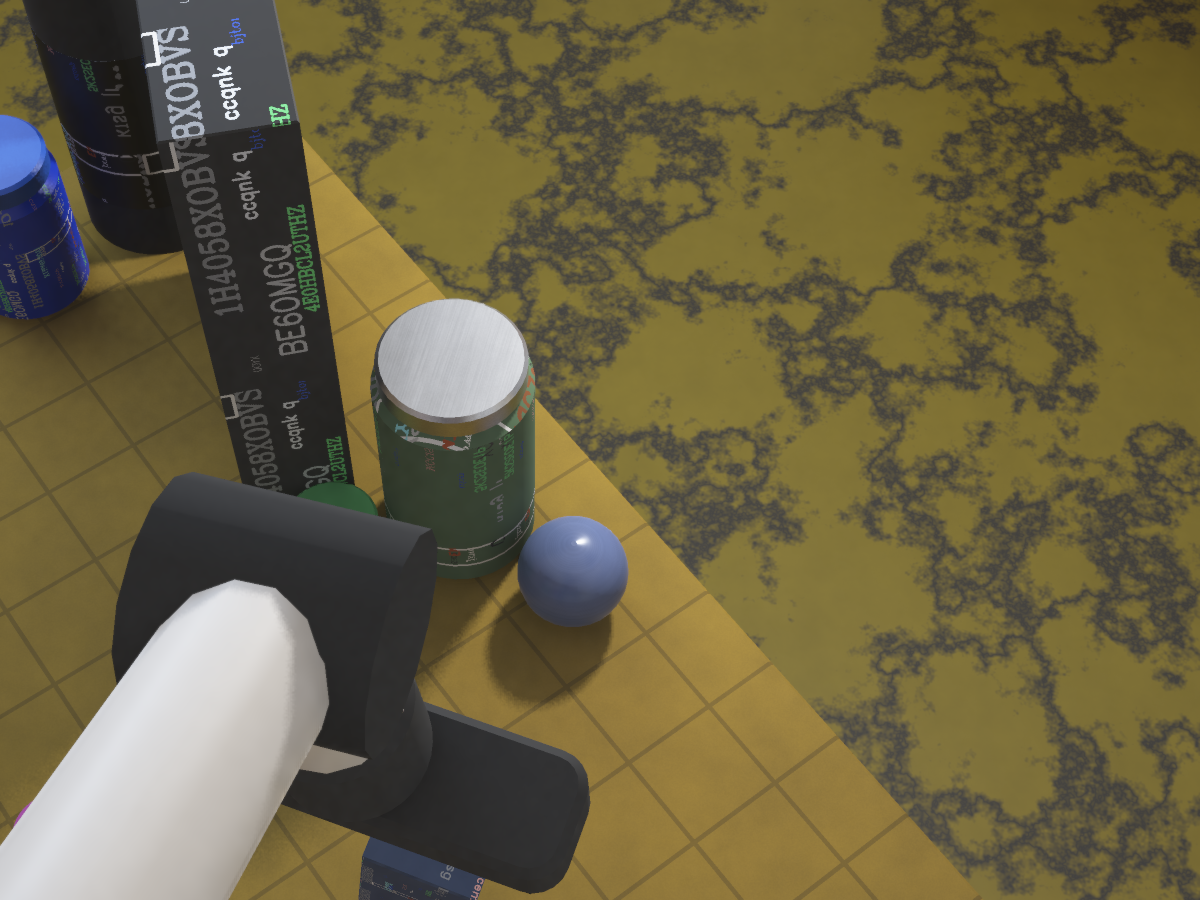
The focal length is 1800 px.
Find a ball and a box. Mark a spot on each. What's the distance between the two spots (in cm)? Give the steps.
Ball: pixel (572, 571), depth ≈ 88.3 cm
Box: pixel (248, 233), depth ≈ 74.4 cm
Offset in the image plane ≈ 19.9 cm
Depth offset = 88.3 - 74.4 = 13.9 cm
Distance = √(offset in the image plane² + depth offset²) = √(19.9² + 13.9²) = 24.3 cm
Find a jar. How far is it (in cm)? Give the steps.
Position in the image: (457, 431)
Opposite edges: (376, 439), (534, 439)
Size in the image = 534 - 376 = 158 px
Physical size ≈ 7.5 cm
Depth = focal length · physical size / size in the image = 1800 · 7.5 / 158 = 85.4 cm
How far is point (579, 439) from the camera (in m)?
1.839
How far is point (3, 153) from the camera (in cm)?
94.6
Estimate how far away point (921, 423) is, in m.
1.864
